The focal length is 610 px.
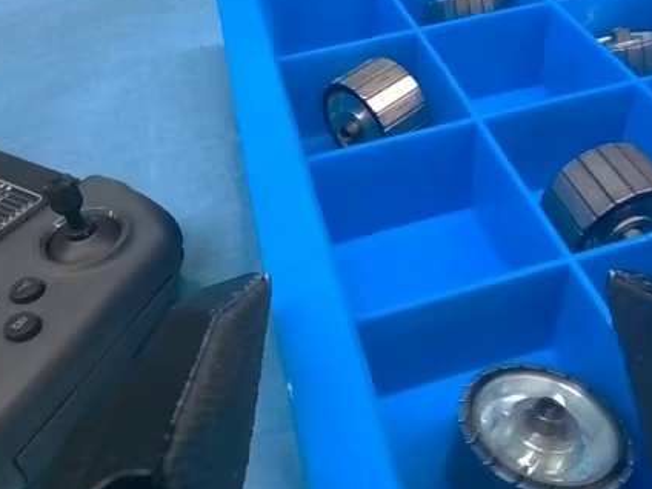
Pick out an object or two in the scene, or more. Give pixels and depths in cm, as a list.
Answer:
- metal roller [543,429]: 11.5 cm

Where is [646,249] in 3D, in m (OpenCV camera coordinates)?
(0.075, 0.001, 0.136)

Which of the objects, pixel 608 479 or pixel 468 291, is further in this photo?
pixel 468 291

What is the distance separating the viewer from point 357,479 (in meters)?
0.092

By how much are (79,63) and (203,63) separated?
2.67 inches

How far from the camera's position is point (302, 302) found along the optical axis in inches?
4.66

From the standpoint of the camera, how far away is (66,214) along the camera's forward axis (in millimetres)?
165

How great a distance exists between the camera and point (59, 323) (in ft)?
0.476

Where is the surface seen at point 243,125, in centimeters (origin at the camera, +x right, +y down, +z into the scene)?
(-2.1, -3.1, 16.1)

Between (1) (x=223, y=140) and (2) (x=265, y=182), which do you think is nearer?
(2) (x=265, y=182)

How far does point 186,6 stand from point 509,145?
0.221 m

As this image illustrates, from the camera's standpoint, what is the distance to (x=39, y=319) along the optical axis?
14.6 cm

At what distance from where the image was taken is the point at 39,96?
0.283 metres

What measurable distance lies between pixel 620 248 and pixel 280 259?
77 millimetres

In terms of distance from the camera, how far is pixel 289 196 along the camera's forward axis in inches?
5.49

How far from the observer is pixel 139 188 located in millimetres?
222

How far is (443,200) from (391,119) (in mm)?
30

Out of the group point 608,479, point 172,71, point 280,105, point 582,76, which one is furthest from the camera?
point 172,71
